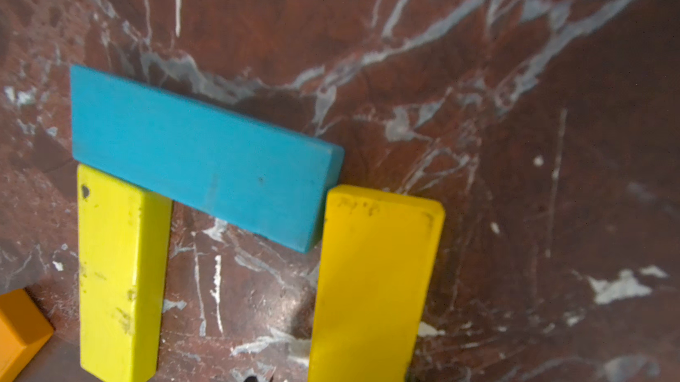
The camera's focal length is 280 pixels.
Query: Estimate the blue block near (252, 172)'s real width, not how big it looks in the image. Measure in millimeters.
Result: Something like 29 mm.
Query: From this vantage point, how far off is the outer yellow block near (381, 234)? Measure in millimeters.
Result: Maybe 72 mm.
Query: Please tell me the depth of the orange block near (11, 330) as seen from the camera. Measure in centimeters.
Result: About 13.8 cm from the camera.
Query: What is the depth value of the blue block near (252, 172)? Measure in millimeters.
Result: Maybe 79 mm.
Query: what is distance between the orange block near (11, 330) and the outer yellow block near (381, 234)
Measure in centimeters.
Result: About 18.9 cm.
